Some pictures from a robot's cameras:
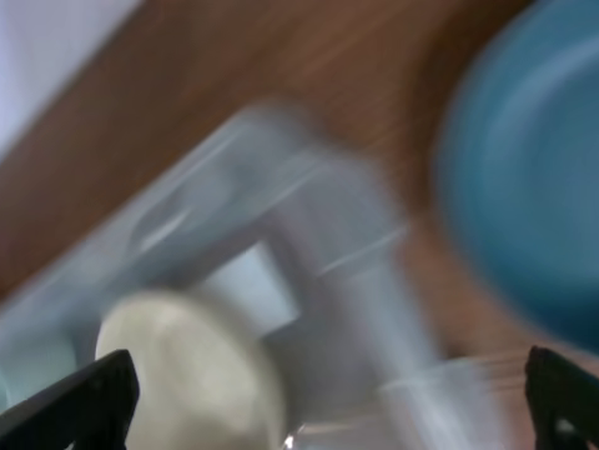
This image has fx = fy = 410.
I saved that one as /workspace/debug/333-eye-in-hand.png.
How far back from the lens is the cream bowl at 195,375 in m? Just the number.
0.388
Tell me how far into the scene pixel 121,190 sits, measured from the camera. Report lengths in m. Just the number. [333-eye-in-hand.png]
0.430
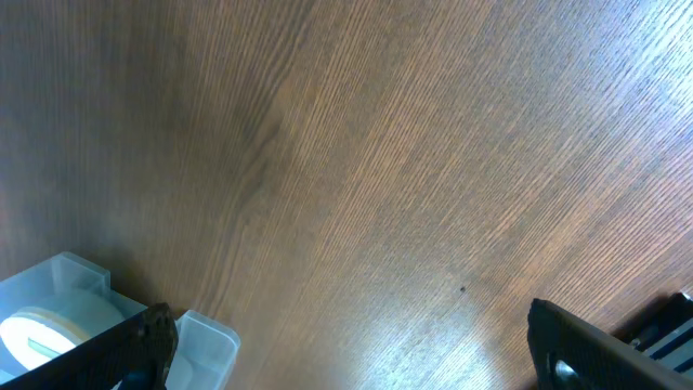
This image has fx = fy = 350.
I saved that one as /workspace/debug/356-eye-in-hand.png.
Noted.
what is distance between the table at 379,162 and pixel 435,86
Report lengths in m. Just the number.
0.068
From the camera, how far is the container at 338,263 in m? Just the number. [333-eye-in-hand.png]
0.322
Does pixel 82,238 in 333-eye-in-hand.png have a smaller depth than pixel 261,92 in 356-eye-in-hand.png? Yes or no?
no
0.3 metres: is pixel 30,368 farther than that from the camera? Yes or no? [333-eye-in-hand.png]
yes
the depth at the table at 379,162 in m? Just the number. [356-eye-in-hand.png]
0.268
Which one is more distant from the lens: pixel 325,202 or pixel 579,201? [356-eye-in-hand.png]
pixel 325,202
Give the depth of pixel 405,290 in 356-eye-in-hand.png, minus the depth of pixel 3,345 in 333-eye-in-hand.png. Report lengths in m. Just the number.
-0.163
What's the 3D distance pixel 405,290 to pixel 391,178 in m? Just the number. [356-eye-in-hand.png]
0.108
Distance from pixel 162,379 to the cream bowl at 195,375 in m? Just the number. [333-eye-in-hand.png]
0.042
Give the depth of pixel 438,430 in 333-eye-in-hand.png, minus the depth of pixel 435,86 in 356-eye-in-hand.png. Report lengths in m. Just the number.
0.072
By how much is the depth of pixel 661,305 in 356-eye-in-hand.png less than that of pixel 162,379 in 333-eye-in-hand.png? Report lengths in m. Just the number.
0.146
